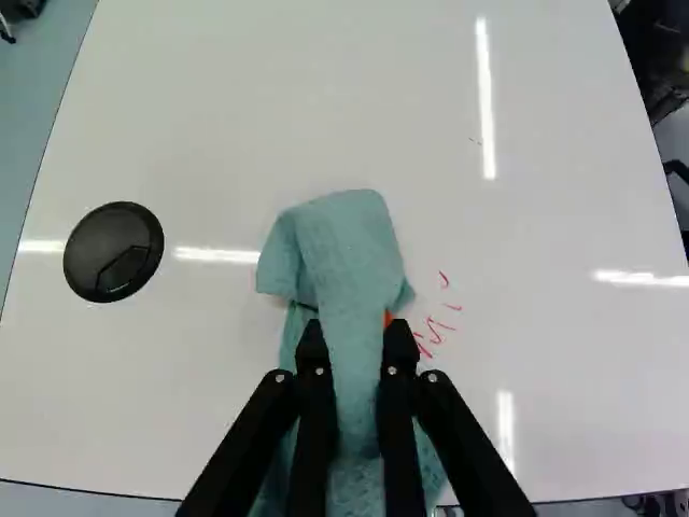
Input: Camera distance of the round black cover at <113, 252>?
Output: 19.5 centimeters
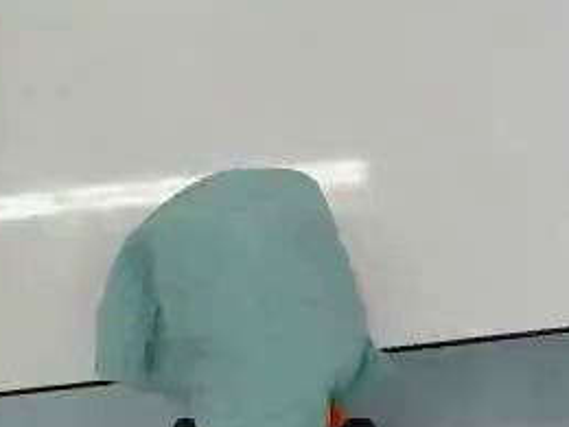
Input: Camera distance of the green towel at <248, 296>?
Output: 16.6 centimeters
